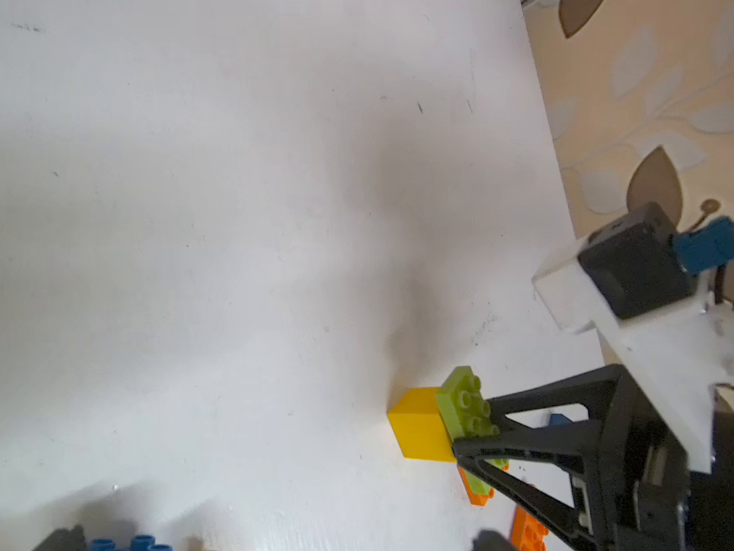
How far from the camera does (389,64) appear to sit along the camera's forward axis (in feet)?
1.250

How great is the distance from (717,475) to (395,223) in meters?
0.212

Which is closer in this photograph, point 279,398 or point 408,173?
point 279,398

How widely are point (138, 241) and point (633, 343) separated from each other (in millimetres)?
216

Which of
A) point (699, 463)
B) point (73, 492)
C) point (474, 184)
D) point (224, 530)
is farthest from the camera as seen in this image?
point (474, 184)

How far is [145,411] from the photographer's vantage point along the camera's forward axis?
0.169 m

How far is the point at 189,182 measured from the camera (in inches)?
8.24

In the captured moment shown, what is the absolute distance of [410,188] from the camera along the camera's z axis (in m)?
0.365

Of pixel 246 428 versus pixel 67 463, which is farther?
pixel 246 428

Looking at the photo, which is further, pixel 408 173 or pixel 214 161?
pixel 408 173

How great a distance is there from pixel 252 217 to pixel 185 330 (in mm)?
73

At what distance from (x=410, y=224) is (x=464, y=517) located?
0.679 feet

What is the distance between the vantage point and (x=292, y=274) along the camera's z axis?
24.9 centimetres

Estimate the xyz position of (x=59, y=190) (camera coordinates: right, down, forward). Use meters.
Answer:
(-0.126, -0.033, 0.160)

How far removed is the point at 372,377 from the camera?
0.936ft

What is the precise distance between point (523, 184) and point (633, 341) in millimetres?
364

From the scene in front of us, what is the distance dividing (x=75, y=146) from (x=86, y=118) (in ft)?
0.047

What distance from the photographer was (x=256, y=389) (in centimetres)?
21.5

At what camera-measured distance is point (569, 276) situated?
224mm

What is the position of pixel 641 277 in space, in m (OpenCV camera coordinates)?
(0.112, 0.002, 0.213)

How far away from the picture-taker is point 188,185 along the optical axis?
0.209 meters

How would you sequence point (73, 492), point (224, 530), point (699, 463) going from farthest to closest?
point (699, 463) > point (224, 530) > point (73, 492)

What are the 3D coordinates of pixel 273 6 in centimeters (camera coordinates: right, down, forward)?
(-6.2, -16.2, 28.7)
